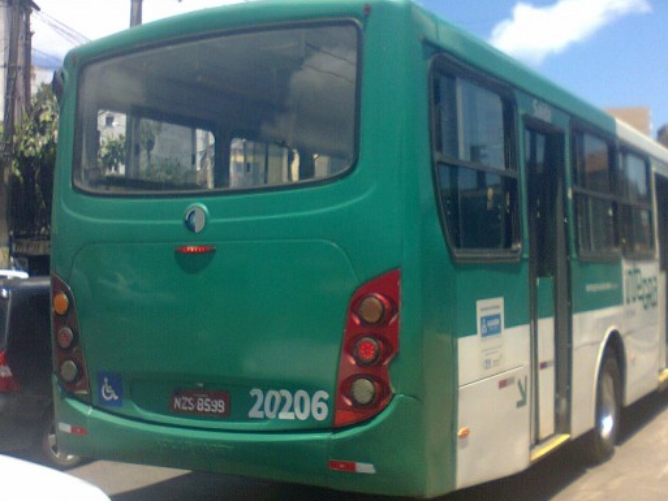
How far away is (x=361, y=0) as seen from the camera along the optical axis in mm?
4652

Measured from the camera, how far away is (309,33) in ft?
15.7

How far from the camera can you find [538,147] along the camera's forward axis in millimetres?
6500

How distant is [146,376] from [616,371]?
5.01 meters

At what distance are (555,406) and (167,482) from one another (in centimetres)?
325

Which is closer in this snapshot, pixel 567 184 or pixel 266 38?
pixel 266 38

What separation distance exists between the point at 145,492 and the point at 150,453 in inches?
77.8

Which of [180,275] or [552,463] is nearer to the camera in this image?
[180,275]

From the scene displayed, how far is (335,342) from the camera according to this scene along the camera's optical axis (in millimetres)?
4512

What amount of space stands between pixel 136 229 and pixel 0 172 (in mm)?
9086

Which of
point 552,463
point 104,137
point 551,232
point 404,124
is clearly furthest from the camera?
point 552,463

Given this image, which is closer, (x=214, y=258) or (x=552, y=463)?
(x=214, y=258)

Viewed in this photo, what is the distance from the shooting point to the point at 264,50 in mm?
4925

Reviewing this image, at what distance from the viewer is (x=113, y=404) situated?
5214 mm

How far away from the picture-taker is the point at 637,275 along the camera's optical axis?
28.8 feet

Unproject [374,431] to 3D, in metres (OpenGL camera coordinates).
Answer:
(0.21, -0.94, -4.43)

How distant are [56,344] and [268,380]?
165 cm

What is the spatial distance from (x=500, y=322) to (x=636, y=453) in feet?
13.2

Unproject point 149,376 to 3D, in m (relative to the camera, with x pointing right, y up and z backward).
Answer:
(-1.11, -0.76, -5.09)

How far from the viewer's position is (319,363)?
4550mm

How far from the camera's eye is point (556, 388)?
672 cm

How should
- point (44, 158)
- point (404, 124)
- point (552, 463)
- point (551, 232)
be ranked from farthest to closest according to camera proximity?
1. point (44, 158)
2. point (552, 463)
3. point (551, 232)
4. point (404, 124)

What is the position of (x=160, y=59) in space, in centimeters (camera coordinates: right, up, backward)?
(-108, 119, -532)
